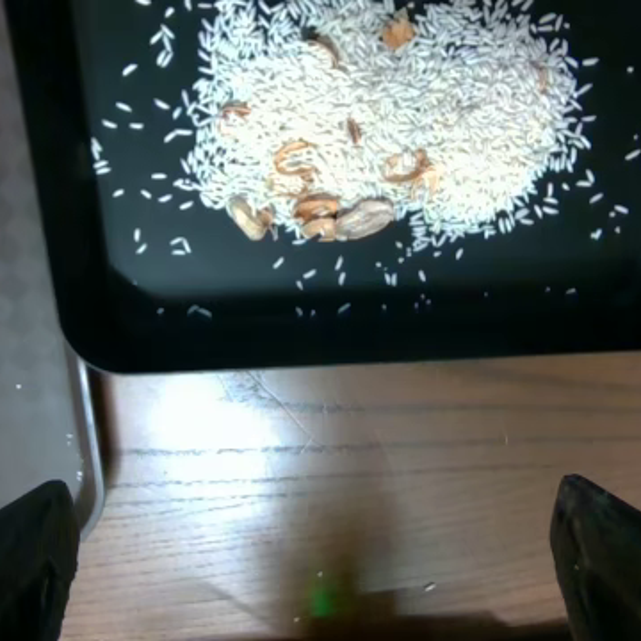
Q1. How far should the end effector advance along its axis to be level with the black tray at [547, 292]? Give it in centimetres.
A1. 18.2 cm

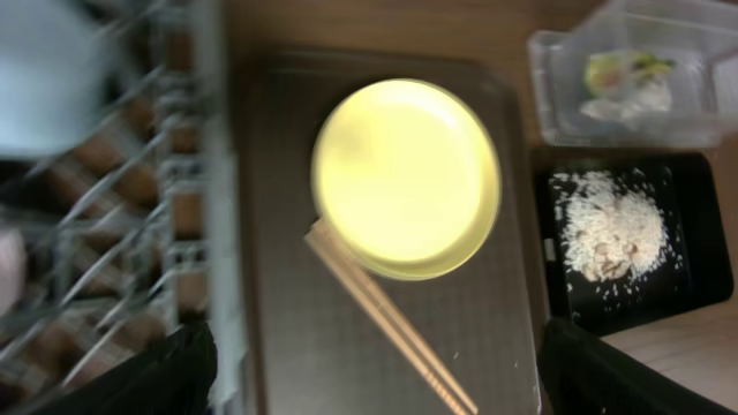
Q2. How far should the end effector advance along its axis to be level with the dish rack at [108, 247]? Give it in centimetres.
A2. 15.4 cm

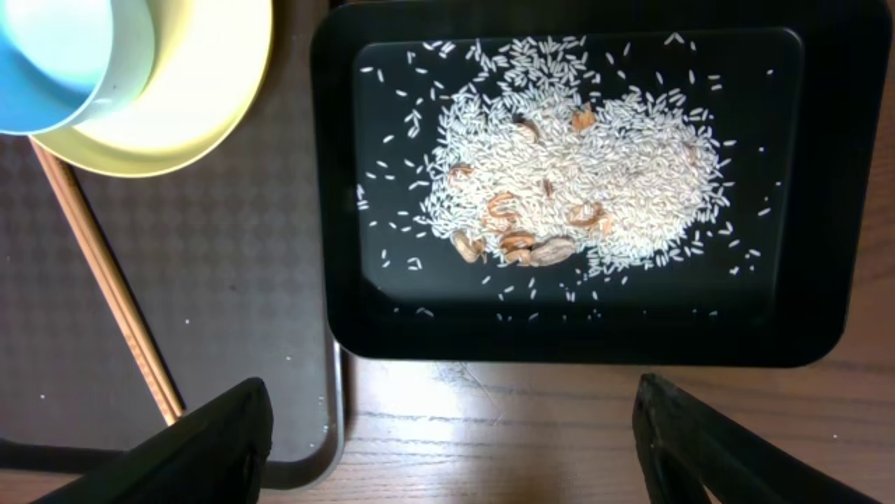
Q3. How far should the end effector advance along its axis to be level with the black tray at [785, 111]? Give it in centimetres.
A3. 18.6 cm

